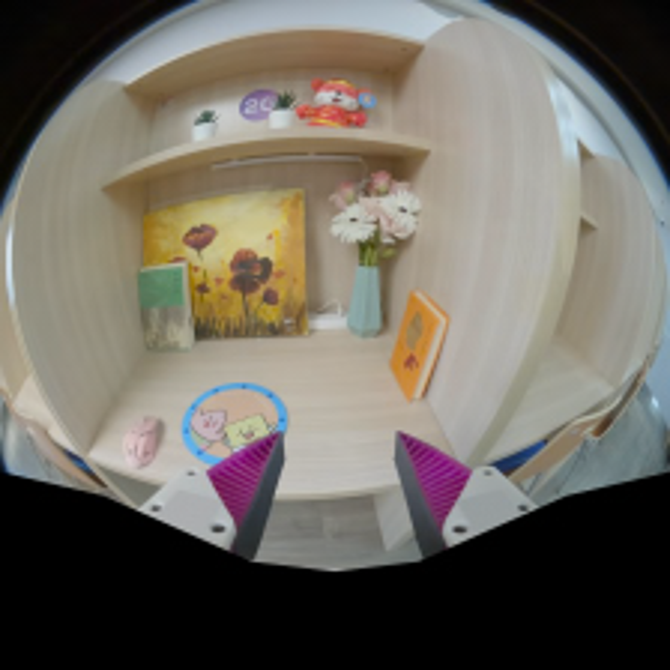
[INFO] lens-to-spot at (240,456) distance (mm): 114
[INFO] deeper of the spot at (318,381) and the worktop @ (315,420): spot at (318,381)
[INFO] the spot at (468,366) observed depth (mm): 368
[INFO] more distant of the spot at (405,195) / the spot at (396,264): spot at (396,264)
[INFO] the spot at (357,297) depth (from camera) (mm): 670
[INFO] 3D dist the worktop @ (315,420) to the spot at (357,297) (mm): 336
